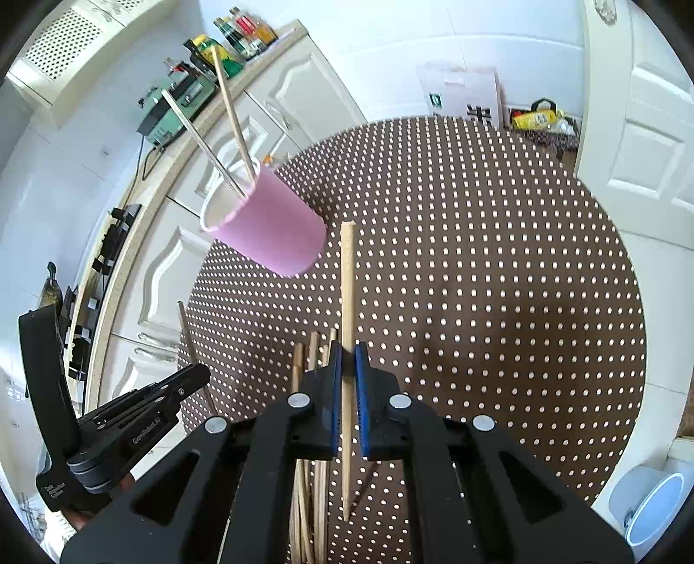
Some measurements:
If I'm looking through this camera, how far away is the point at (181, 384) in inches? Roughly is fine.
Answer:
6
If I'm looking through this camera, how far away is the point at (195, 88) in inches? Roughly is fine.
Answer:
22
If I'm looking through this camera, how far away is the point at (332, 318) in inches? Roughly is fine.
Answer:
9
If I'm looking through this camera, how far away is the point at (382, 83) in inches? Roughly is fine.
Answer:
33
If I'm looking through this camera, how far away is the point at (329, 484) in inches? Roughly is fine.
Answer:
7
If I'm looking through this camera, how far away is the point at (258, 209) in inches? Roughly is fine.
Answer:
8
